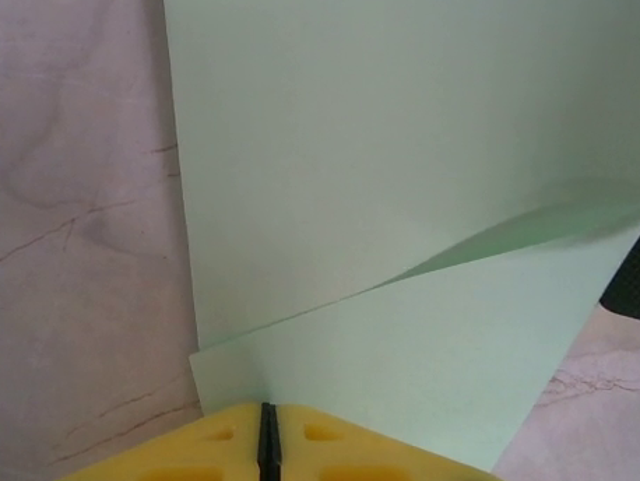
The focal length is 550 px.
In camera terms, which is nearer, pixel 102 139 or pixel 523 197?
pixel 102 139

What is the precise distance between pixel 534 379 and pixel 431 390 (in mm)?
31

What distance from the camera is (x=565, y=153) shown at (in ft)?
0.41

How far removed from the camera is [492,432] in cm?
12.7

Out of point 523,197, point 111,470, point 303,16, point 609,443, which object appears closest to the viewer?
point 111,470

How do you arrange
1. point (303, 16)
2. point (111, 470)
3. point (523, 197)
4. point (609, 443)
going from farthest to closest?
point (609, 443), point (523, 197), point (303, 16), point (111, 470)

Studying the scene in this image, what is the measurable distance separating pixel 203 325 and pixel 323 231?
1.03 inches

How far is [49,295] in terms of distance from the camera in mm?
76

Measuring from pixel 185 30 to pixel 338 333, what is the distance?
5.8 centimetres

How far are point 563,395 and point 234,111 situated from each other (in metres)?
0.11

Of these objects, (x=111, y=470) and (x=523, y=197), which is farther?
(x=523, y=197)

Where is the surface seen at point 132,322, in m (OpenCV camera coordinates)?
(-0.029, 0.013, 0.083)

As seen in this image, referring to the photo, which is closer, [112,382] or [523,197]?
[112,382]

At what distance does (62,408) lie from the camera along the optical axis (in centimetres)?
7.9

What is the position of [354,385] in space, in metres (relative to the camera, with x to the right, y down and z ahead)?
(0.006, 0.027, 0.105)

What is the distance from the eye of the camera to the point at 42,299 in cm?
7.5

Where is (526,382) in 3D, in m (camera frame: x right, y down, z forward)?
(0.046, 0.032, 0.130)

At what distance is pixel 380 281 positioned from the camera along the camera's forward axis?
10.4cm

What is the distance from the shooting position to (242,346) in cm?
9.2

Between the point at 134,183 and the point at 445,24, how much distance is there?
0.06 metres

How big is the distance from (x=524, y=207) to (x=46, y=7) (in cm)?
9.7

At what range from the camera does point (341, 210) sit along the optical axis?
0.320 ft

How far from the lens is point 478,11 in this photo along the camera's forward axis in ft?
0.35
